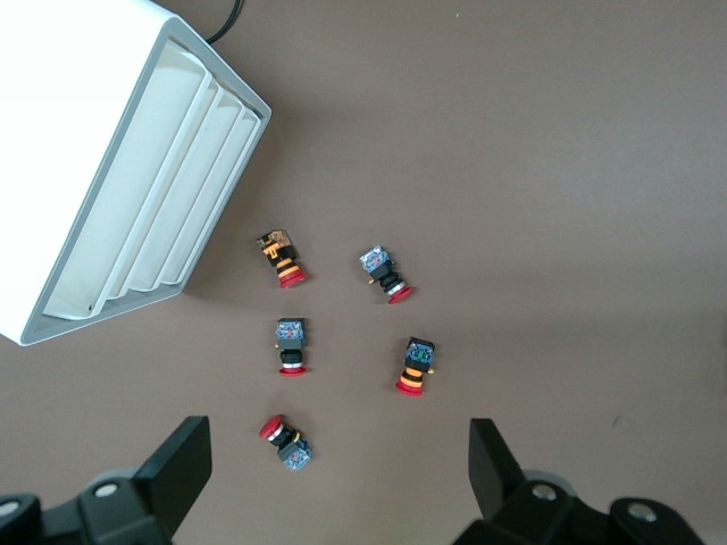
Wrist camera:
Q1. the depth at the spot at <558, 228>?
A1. 23.7 inches.

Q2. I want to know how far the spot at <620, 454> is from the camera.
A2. 25.1 inches.

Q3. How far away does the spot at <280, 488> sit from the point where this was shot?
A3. 26.3 inches.

